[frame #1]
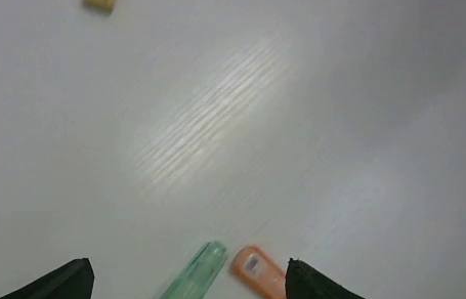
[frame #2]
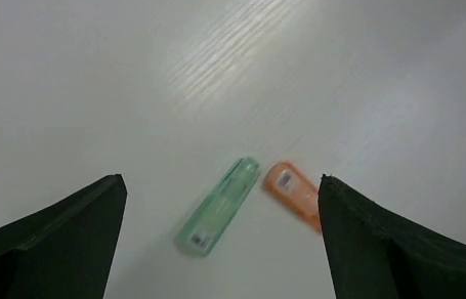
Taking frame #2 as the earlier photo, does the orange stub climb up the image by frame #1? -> no
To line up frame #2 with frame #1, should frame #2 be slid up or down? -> down
